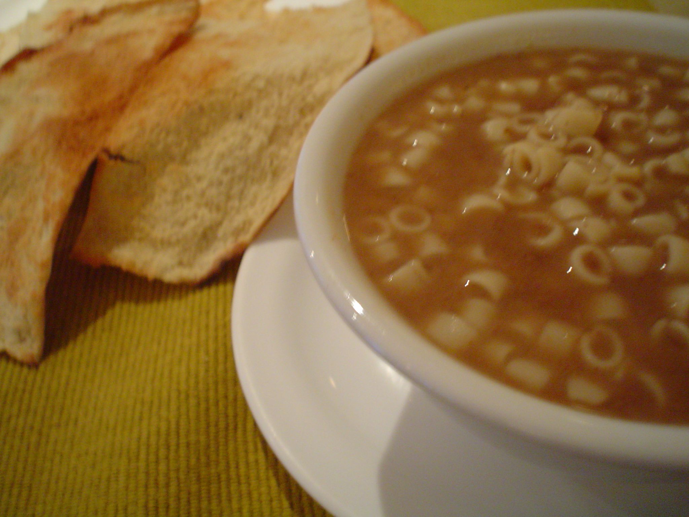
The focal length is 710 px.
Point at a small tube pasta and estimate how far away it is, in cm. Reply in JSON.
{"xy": [533, 162], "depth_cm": 14.2}
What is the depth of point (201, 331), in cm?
18.3
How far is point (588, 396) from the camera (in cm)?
11.4
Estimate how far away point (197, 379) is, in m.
0.172
